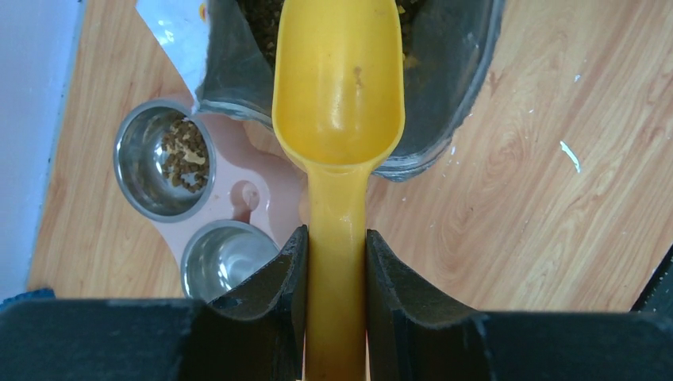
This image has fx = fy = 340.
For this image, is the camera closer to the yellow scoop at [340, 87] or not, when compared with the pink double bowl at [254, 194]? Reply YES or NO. YES
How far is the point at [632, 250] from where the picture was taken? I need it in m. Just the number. 0.317
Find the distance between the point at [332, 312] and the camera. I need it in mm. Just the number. 116
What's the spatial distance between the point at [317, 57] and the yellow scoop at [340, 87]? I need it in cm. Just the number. 1.8
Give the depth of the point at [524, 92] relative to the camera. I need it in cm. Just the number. 32.4
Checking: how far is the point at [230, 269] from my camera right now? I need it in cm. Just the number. 41.0
